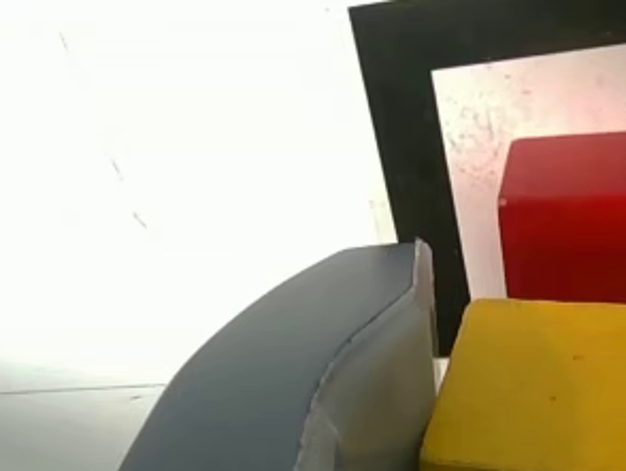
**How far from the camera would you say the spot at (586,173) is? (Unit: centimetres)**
19

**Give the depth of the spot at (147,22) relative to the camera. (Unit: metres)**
0.23

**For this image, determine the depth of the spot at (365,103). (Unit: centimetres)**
23

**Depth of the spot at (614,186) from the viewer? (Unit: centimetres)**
18

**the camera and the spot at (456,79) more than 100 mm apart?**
Yes.

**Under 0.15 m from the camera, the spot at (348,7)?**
No.

